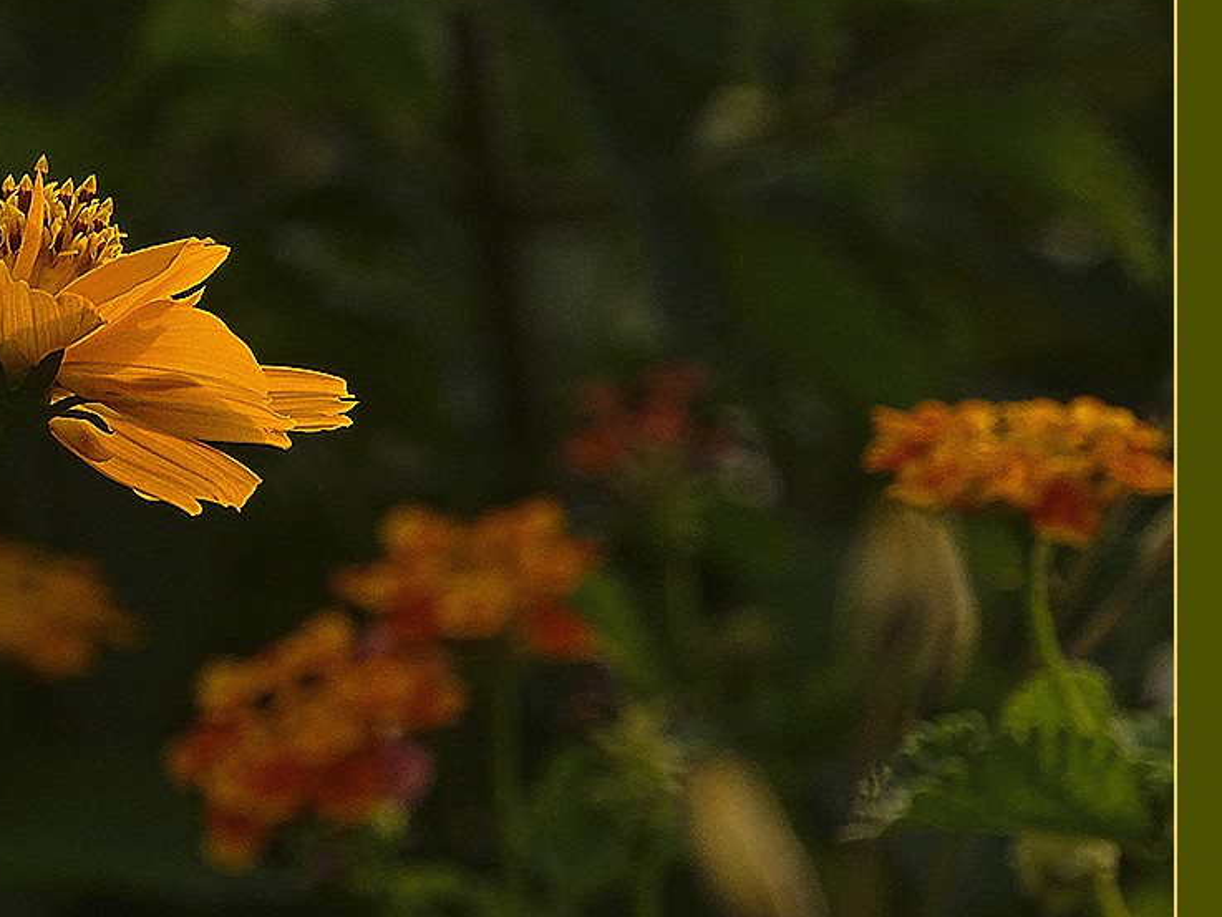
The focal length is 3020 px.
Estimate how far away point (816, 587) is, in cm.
52.0
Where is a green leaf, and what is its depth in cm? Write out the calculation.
Position in the image: (1022, 768)
Endpoints: (863, 788), (1159, 758)
Size in pixels = sqrt((1159 - 863)**2 + (788 - 758)**2) = 298 px
Actual size ~ 3.5 cm
Distance from the camera = focal length * actual size / size in pixels = 3020 * 3.5 / 298 = 35.5 cm
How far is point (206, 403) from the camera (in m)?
0.284
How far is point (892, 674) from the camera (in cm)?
38.1
